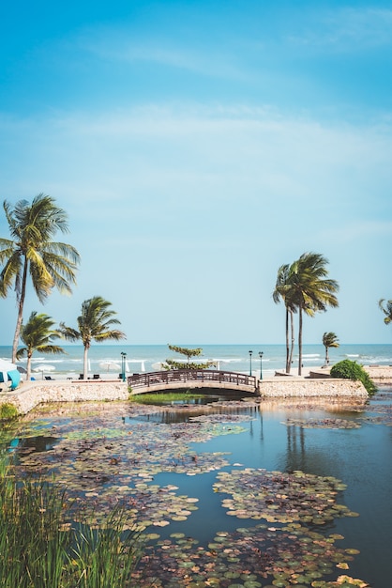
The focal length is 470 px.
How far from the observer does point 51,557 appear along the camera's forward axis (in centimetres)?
531

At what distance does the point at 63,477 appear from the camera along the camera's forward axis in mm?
12734

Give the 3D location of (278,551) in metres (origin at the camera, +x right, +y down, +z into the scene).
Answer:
(1.46, 4.58, 8.32)

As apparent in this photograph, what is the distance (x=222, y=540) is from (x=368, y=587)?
2.76 m

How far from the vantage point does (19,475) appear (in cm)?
1296

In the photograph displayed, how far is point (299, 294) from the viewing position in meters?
40.8

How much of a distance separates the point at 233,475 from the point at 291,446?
4858mm

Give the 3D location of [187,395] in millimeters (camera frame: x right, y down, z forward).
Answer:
(-663, 7575, 34844)

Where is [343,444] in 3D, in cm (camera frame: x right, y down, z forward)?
(561, 572, 1778)

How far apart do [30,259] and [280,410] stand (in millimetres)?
16905

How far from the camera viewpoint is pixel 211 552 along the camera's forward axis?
835 cm

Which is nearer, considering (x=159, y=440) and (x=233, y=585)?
(x=233, y=585)

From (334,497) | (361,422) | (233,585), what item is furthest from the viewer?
(361,422)

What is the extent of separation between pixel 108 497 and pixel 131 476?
1.93 m

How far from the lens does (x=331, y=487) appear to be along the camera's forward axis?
12445mm

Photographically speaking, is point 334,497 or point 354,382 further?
point 354,382

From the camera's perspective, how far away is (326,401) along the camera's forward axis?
30.9m

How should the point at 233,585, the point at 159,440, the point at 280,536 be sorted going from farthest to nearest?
the point at 159,440
the point at 280,536
the point at 233,585

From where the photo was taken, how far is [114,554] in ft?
18.3

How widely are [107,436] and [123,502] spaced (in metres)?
8.41

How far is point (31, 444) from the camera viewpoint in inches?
686

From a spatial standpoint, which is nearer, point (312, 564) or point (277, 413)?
point (312, 564)

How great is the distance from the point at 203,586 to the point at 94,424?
15551 mm
